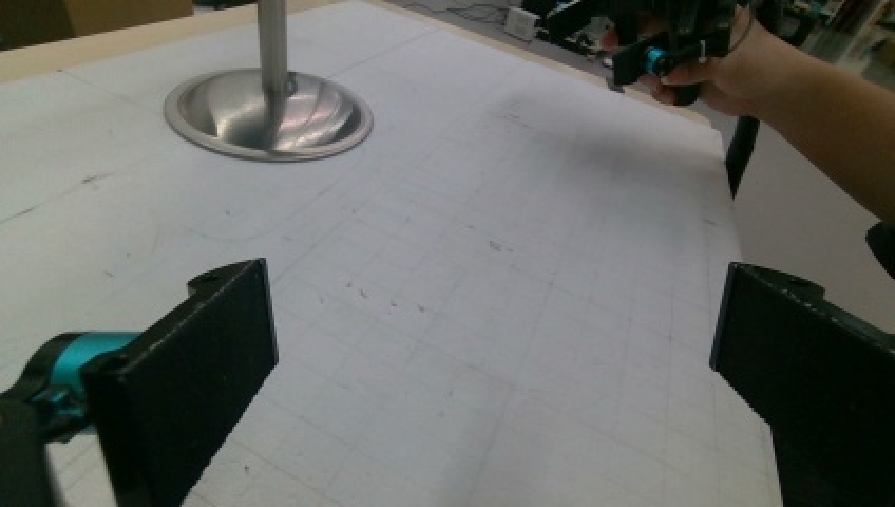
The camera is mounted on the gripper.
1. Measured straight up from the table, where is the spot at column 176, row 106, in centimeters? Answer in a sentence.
Measured up from the table, the spot at column 176, row 106 is at 0.0 centimetres.
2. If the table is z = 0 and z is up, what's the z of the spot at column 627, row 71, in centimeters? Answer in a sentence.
Measured up from the table, the spot at column 627, row 71 is at 9.1 centimetres.
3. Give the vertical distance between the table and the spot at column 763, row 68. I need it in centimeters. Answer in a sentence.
Relative to the table, the height of the spot at column 763, row 68 is 10.4 centimetres.
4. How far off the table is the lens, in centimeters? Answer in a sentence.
The lens's height over the table is 17.4 centimetres.
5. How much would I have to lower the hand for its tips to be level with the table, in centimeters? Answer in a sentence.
The tool tip's height over the table is 9.8 centimetres.
